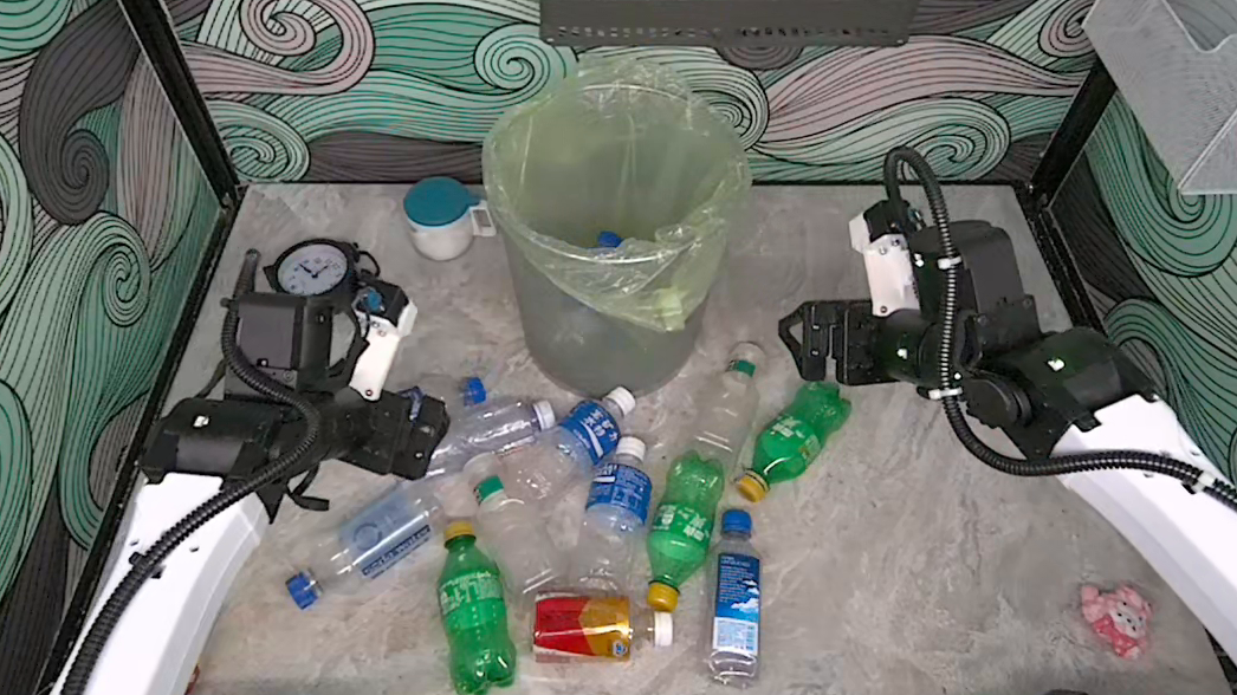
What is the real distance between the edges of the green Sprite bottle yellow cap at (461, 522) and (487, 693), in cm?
16.2
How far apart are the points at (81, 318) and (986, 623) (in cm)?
100.1
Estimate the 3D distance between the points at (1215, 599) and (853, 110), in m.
0.83
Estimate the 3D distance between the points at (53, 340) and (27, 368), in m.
0.04
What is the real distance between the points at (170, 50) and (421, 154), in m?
0.34
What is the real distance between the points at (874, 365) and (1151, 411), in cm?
20.9
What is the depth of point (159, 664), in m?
0.43
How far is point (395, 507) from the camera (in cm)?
89.1
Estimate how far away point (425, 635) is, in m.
0.84
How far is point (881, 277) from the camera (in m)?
0.69
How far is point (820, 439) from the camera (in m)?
0.94
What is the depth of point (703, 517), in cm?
86.8
